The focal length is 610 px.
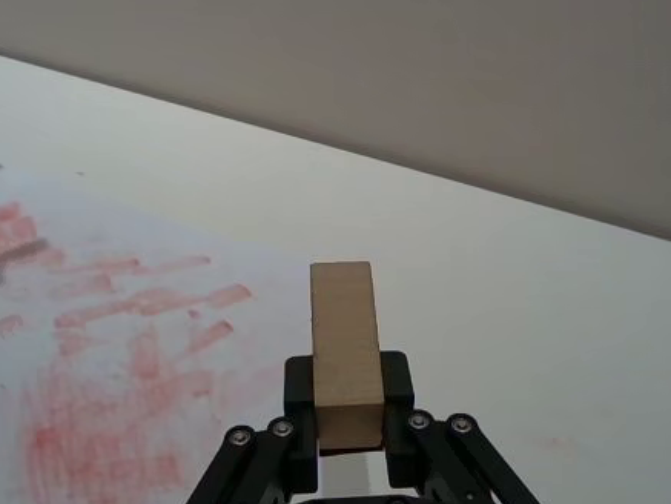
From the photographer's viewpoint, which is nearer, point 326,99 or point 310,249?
point 310,249

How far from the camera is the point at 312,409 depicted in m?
0.15

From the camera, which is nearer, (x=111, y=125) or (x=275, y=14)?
(x=275, y=14)

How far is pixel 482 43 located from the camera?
1.109 ft

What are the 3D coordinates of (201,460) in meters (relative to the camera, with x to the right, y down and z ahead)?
(-0.056, 0.087, 0.258)

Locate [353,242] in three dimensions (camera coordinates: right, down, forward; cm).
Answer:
(1.1, -0.6, 35.3)

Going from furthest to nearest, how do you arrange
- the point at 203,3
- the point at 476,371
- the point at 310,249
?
the point at 203,3 > the point at 310,249 > the point at 476,371

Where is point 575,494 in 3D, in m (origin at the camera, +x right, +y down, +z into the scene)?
(0.103, 0.103, 0.263)

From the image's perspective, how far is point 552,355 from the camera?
30.9 cm

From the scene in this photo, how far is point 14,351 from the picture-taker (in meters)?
0.28

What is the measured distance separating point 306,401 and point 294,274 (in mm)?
183

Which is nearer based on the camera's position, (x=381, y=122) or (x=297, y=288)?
(x=297, y=288)

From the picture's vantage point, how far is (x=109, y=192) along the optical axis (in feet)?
1.20

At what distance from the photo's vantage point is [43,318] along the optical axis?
30.0cm

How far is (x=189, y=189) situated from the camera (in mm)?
375

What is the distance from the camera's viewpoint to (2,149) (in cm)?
38.6

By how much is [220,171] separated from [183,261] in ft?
0.27

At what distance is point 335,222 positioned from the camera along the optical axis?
0.36 meters

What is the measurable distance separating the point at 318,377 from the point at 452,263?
20.5 cm

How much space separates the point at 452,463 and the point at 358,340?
0.04m

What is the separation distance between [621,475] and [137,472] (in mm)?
208

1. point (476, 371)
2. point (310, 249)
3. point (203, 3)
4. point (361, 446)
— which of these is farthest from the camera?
point (203, 3)

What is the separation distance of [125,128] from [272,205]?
13.0 cm
